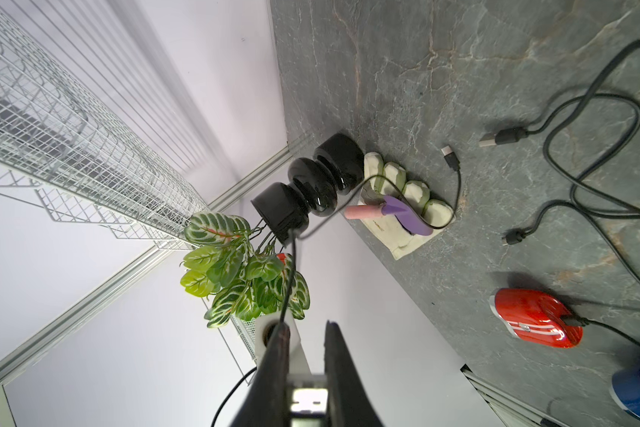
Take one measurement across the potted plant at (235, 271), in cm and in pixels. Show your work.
Physical size ≈ 13.0 cm
Edges: (187, 267), (289, 276)
Apparent size = sqrt((289 - 187)^2 + (276 - 267)^2) = 102 px
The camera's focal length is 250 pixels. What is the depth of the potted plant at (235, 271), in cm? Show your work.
Depth = focal length * physical size / apparent size = 250 * 13.0 / 102 = 31.9 cm
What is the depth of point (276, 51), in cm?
44.0
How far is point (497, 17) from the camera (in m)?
0.159
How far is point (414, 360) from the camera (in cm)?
63.4
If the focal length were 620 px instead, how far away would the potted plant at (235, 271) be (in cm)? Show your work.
Depth = focal length * physical size / apparent size = 620 * 13.0 / 102 = 79.0 cm
